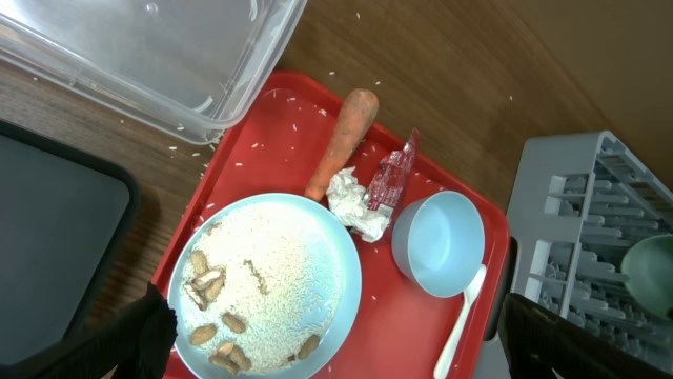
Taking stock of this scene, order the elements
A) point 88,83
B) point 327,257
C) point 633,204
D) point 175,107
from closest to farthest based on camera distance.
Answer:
point 175,107, point 88,83, point 327,257, point 633,204

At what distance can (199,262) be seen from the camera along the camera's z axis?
29.5 centimetres

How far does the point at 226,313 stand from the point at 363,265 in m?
0.152

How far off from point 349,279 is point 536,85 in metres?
0.450

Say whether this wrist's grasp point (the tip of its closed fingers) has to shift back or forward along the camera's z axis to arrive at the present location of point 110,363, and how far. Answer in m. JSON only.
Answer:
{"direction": "back", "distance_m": 0.024}

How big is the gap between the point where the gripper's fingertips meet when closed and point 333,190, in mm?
237

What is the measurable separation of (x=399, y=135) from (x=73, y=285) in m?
0.349

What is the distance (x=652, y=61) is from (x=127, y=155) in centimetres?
71.5

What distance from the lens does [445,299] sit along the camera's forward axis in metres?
0.440

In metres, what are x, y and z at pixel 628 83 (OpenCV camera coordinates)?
(0.489, -0.180, 0.567)

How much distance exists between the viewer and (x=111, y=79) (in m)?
0.208

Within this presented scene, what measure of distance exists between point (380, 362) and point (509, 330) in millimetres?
341

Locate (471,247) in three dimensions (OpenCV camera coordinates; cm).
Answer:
(16.3, 7.0, 41.4)

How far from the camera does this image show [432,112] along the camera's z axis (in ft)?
1.455

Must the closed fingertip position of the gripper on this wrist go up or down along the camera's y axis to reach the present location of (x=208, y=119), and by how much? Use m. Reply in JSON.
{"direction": "up", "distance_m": 0.080}

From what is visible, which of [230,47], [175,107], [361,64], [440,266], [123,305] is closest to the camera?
[175,107]

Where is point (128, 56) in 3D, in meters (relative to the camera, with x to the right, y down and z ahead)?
(-0.174, -0.112, 0.282)

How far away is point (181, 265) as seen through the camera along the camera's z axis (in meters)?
0.286

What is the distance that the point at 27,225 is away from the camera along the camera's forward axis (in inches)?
9.80

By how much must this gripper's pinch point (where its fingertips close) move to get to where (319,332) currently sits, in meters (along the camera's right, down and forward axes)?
(-0.018, 0.112, 0.255)

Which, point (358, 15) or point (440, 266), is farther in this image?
point (440, 266)

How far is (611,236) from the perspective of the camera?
1.599 ft

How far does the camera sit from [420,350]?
41.9cm

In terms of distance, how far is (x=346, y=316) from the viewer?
35.4 cm

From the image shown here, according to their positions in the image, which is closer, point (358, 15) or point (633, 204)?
point (358, 15)

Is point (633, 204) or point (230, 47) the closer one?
point (230, 47)

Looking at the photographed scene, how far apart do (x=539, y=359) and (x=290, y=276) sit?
27.8 cm
